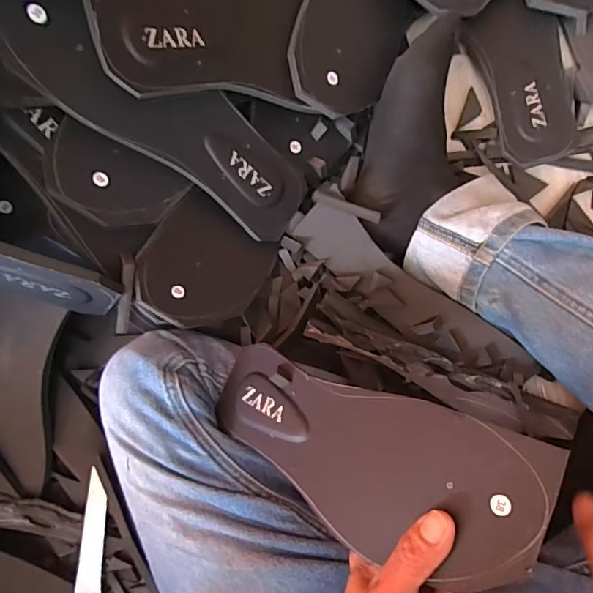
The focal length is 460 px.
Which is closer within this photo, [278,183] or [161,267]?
[161,267]

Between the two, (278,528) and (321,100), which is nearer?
(278,528)

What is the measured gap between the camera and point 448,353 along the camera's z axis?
42.2cm

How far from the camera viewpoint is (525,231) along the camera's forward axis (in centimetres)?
38.7

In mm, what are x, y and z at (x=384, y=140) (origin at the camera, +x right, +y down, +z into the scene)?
(84, -146, 446)

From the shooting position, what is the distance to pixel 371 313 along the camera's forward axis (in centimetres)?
44.6

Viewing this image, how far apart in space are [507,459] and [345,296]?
0.743 feet

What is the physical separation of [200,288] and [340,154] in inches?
7.72

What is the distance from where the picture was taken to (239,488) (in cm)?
35.0

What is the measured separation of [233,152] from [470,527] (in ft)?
1.121

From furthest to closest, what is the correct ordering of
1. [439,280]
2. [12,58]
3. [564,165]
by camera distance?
1. [564,165]
2. [439,280]
3. [12,58]

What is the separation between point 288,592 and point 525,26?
558 millimetres

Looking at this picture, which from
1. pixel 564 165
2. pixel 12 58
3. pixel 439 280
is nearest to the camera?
pixel 12 58

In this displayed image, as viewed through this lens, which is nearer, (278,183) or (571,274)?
(571,274)

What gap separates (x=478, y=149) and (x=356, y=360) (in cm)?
24.5

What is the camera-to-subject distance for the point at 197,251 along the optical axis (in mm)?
411

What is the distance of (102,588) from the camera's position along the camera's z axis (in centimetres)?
46.0

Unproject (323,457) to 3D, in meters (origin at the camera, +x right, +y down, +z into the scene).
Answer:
(0.018, 0.109, 0.306)

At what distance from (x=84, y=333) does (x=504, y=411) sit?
1.386 feet

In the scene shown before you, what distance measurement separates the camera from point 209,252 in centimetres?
41.6

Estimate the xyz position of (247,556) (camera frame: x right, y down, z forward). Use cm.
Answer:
(-3.8, 19.9, 34.1)

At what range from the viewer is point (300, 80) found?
0.424 m

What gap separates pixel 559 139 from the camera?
1.471 ft
